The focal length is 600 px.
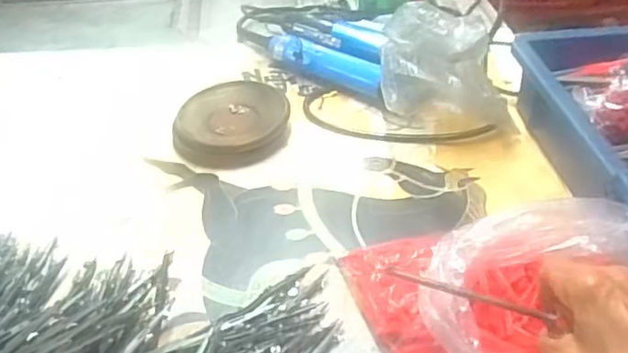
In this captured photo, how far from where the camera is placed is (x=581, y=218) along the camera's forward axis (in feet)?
1.34

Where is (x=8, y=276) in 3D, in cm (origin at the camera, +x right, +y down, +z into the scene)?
(-24.3, 8.0, 45.0)

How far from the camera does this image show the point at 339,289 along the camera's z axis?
1.524 feet

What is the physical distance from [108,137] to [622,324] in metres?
0.49

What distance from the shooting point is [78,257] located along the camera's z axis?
481mm

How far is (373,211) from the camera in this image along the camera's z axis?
20.98 inches

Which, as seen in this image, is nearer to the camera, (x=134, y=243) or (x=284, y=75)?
(x=134, y=243)

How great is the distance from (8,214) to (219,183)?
19.9 centimetres

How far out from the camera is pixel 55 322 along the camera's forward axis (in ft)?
1.33

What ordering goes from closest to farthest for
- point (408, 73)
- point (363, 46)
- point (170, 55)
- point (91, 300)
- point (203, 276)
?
point (91, 300) → point (203, 276) → point (408, 73) → point (363, 46) → point (170, 55)

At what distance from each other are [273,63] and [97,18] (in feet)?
0.99

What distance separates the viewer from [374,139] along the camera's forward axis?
2.002 ft

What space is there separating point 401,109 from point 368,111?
88 mm

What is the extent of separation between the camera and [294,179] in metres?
0.57

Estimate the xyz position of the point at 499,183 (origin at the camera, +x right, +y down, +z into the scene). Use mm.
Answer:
(165, 6, 562)

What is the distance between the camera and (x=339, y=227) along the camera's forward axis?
1.693 ft

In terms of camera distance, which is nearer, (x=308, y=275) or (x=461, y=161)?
(x=308, y=275)

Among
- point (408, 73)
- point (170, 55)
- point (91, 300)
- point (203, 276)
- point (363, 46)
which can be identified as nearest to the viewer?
point (91, 300)

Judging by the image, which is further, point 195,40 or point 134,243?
point 195,40

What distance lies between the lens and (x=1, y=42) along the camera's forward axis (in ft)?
2.53

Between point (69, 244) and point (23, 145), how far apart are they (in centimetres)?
17.6

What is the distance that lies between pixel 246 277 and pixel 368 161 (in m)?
0.18

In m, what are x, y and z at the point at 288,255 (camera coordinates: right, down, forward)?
(-0.023, 0.066, 0.498)
